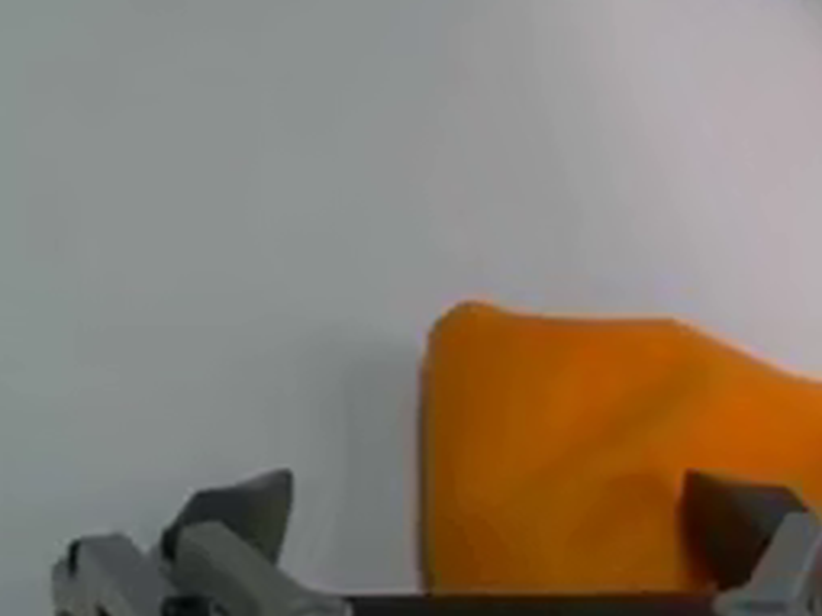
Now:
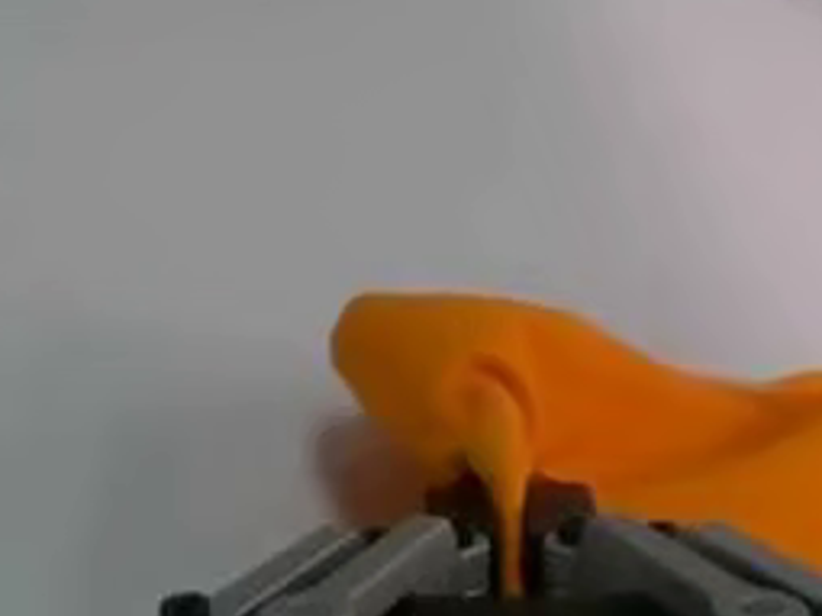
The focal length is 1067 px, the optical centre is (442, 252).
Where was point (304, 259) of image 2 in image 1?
[181, 213]
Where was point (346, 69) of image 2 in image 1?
[254, 15]
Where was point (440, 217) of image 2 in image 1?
[344, 175]
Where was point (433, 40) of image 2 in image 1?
out of view
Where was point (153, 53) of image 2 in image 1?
out of view
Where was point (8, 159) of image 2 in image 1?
out of view
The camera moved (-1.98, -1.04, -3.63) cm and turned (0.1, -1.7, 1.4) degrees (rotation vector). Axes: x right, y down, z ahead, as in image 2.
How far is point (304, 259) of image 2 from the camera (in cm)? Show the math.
Match in image 1: (181, 213)
Lens distortion: small
Without the rotation = (181, 213) rotated by (-0.1, 1.7, -1.4) degrees = (213, 221)
Shift in x = 213 - 304 = -91 px
Pixels from centre = 213 - 442 = -229 px
Depth = (focal length × move right - pixels from centre × move ahead) / shift = (1067 × (-1.98) - (-229) × (-3.63)) / (-91) = (-2112.66 - 831.27) / (-91) = -2943.93 / (-91) = 32.4 cm
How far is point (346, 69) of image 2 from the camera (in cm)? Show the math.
Match in image 1: (254, 15)
Lens distortion: small
Without the rotation = (254, 15) rotated by (-0.1, 1.7, -1.4) degrees = (281, 22)
Shift in x = 281 - 346 = -65 px
Pixels from centre = 281 - 442 = -161 px
Depth = (focal length × move right - pixels from centre × move ahead) / shift = (1067 × (-1.98) - (-161) × (-3.63)) / (-65) = (-2112.66 - 584.43) / (-65) = -2697.09 / (-65) = 41.5 cm
